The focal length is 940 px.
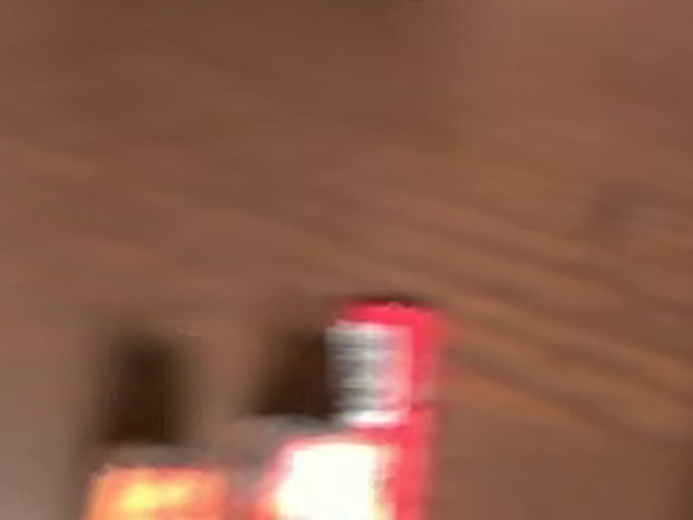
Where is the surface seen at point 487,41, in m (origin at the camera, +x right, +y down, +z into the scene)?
(0.051, -0.079, 0.338)

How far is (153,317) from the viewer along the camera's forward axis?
293mm

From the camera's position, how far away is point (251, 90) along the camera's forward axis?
0.31 metres

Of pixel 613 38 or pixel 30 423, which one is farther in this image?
pixel 613 38

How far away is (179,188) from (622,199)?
0.555 ft

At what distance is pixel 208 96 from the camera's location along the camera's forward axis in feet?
0.99

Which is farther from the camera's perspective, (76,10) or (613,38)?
(613,38)

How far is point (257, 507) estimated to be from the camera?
0.27m

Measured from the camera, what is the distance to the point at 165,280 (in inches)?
11.59

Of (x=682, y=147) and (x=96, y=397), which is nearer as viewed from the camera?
(x=96, y=397)

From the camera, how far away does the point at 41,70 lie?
28.4 cm

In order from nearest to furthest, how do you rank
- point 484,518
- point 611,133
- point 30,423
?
point 30,423 < point 484,518 < point 611,133

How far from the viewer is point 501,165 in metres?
0.34

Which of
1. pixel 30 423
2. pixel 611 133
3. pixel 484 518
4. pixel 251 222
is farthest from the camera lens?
pixel 611 133

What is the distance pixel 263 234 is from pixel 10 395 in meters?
0.09

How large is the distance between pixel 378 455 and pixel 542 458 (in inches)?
4.05

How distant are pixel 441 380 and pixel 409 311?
1.10 inches

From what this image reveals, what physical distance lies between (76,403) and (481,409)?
139 millimetres

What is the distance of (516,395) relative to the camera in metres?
0.34

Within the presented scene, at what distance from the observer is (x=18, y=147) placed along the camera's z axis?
0.922 ft

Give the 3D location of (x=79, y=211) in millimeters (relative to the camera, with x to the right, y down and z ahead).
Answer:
(-80, -15, 286)

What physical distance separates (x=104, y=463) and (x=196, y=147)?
0.10 meters

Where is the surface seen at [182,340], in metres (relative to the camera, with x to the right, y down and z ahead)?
(-0.051, 0.025, 0.296)
